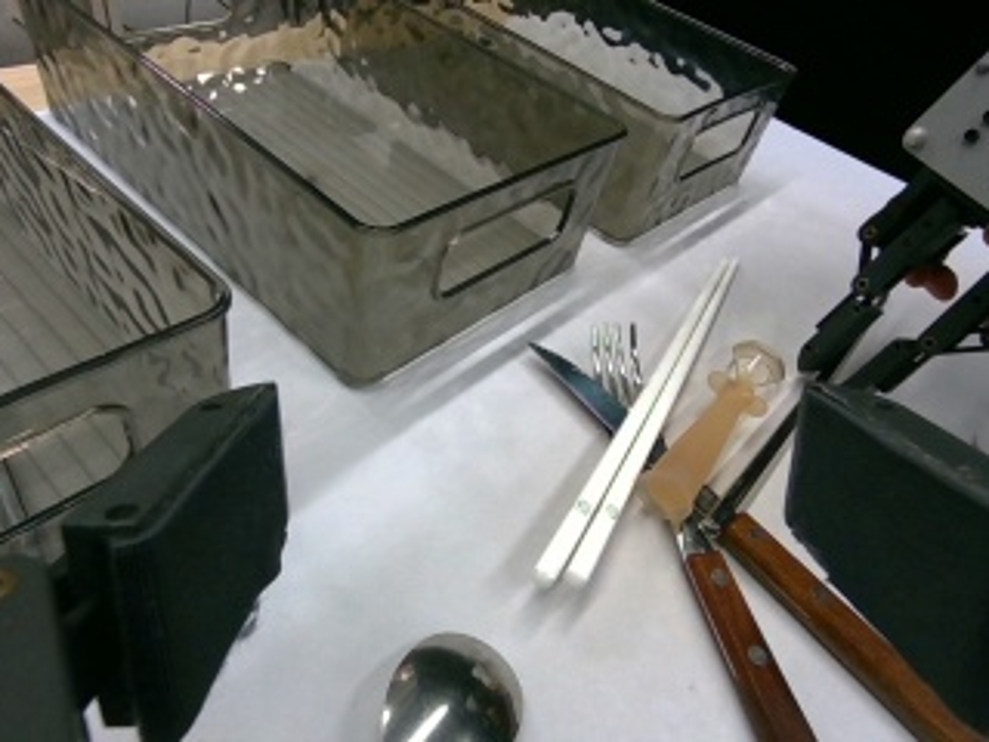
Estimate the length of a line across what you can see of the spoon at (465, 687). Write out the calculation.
Physical span: about 3.8 cm
Edges: (390, 687), (520, 687)
Span in the image = 520 - 390 = 130 px
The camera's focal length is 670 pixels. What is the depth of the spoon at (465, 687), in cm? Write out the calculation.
Distance = focal length * physical span / span in the image = 670 * 3.8 / 130 = 19.6 cm
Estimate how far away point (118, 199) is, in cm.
19.8
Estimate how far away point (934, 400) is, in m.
0.331
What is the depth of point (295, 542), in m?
0.215
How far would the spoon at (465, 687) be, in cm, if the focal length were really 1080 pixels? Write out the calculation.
Distance = focal length * physical span / span in the image = 1080 * 3.8 / 130 = 31.6 cm
